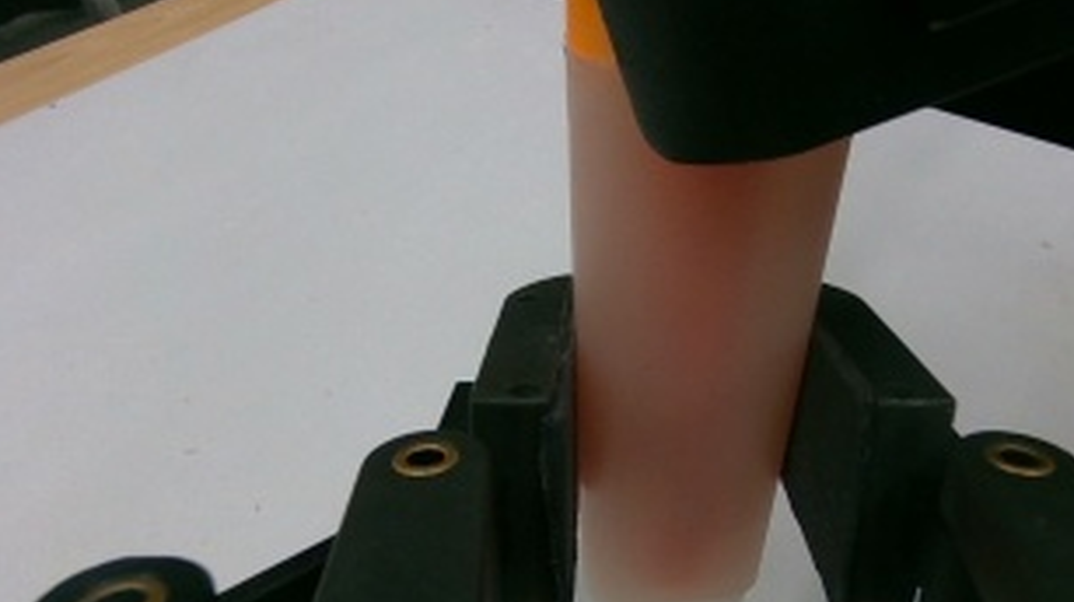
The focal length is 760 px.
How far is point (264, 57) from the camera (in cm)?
33.5
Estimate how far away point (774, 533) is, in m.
0.183
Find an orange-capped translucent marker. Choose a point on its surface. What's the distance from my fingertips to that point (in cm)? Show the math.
Where the fingertips would meet: pixel (689, 392), depth ≈ 11.2 cm
Orange-capped translucent marker: pixel (697, 236), depth ≈ 7.6 cm
Forward = object depth - fingertip depth = 7.6 - 11.2 = -3.6 cm
Right of the fingertips ≈ -0.2 cm
Down from the fingertips ≈ -1.6 cm
Straight-line distance = sqrt(forward^2 + right^2 + down^2) = sqrt((-3.6)^2 + (-0.2)^2 + (-1.6)^2) = 3.9 cm
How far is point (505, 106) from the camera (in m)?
0.306
